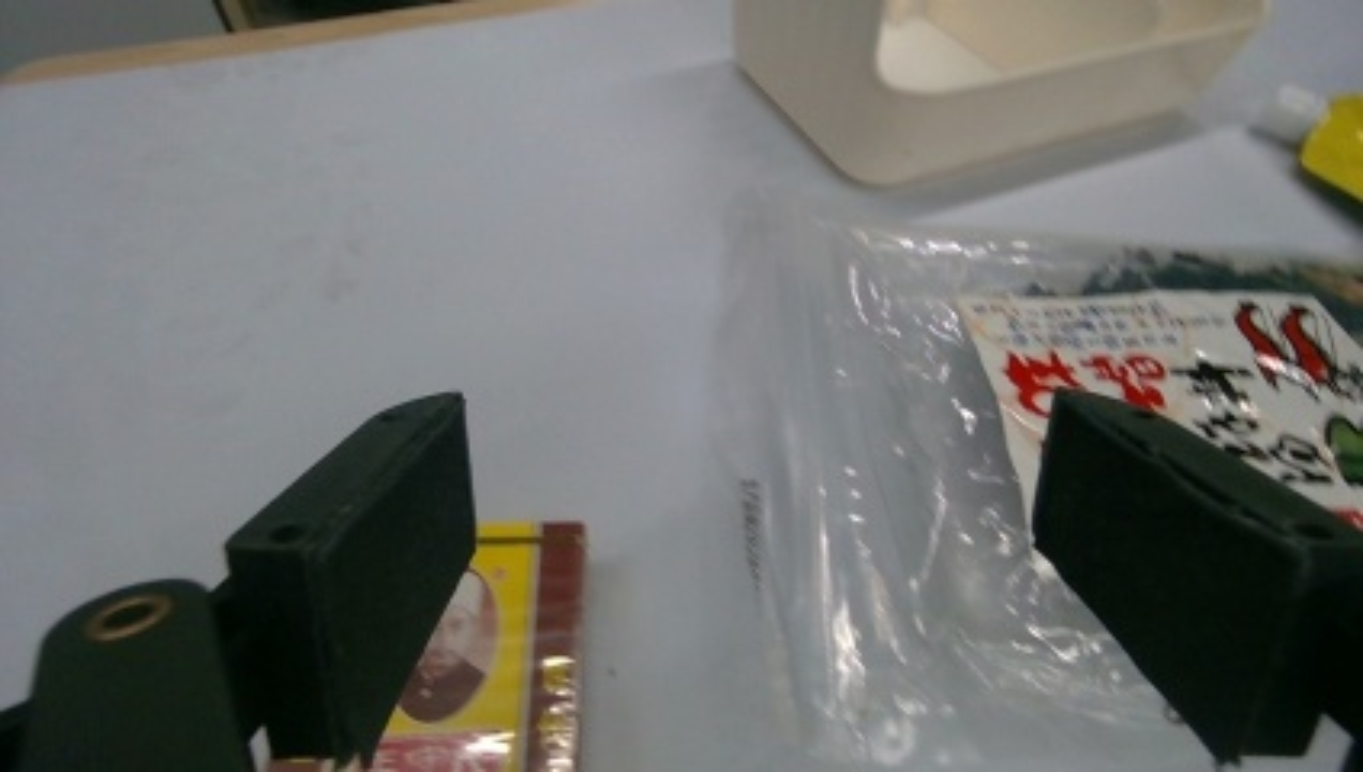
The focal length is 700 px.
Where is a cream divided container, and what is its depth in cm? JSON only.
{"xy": [920, 101], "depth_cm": 25.1}
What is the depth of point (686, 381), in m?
0.224
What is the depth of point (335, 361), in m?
0.221
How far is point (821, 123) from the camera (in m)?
0.289
